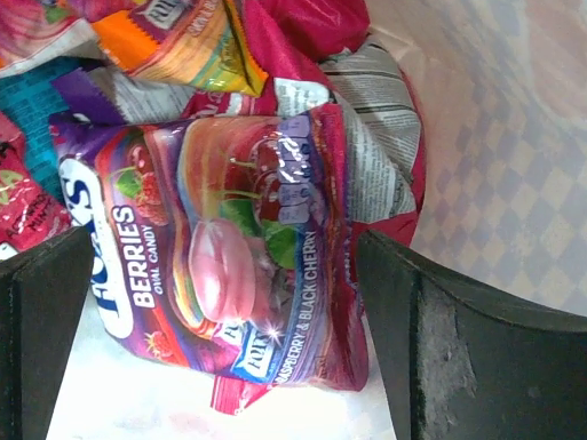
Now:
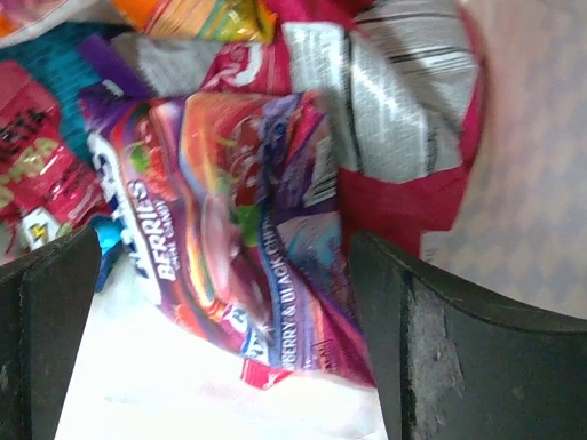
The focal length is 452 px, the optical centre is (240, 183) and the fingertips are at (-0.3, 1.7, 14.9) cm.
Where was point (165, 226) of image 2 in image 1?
[149, 252]
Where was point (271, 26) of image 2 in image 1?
[261, 81]
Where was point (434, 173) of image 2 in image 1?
[395, 215]
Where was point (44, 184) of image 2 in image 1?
[8, 217]
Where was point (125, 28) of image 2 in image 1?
[101, 63]
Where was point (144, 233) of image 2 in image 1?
[124, 259]
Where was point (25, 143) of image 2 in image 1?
out of view
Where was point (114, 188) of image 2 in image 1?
[92, 214]
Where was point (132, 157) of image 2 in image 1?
[119, 182]
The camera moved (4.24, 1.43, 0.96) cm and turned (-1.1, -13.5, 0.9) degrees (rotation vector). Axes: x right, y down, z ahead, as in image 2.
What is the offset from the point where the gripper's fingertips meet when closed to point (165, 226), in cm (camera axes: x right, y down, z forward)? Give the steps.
Same point in image 1: (149, 252)
Lens distortion: small
Corrected for the turn = (149, 252) rotated by (1.1, 13.5, -0.9) degrees = (258, 242)
Disparity in x = 258 - 165 = 93 px
Pixels from centre = 258 - 240 = 18 px
Depth = (focal length * move right - pixels from centre * move ahead) / disparity = (452 * 4.24 - 18 * 0.96) / 93 = (1916.48 - 17.28) / 93 = 1899.2 / 93 = 20.4 cm
Right of the camera = (x - centre x) * depth / focal length = (165 - 240) * 20.4 / 452 = -3.4 cm
Down from the camera = (y - centre y) * depth / focal length = (226 - 183) * 20.4 / 452 = 1.9 cm
Offset = (right, down, depth) - fingertips = (-3.4, 1.9, 20.4) - (-0.3, 1.7, 14.9) = (-3.1, 0.2, 5.5) cm
Between the fingers? no
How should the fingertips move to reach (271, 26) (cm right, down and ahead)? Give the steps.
Same point in image 1: (261, 81)
Lens distortion: small
Corrected for the turn = (261, 81) rotated by (1.1, 13.5, -0.9) degrees = (370, 66)
Disparity in x = 370 - 271 = 99 px
Pixels from centre = 370 - 240 = 130 px
Depth = (focal length * move right - pixels from centre * move ahead) / disparity = (452 * 4.24 - 130 * 0.96) / 99 = (1916.48 - 124.8) / 99 = 1791.68 / 99 = 18.1 cm
Right of the camera = (x - centre x) * depth / focal length = (271 - 240) * 18.1 / 452 = 1.2 cm
Down from the camera = (y - centre y) * depth / focal length = (26 - 183) * 18.1 / 452 = -6.3 cm
Offset = (right, down, depth) - fingertips = (1.2, -6.3, 18.1) - (-0.3, 1.7, 14.9) = (1.5, -8.0, 3.2) cm
Between the fingers? no
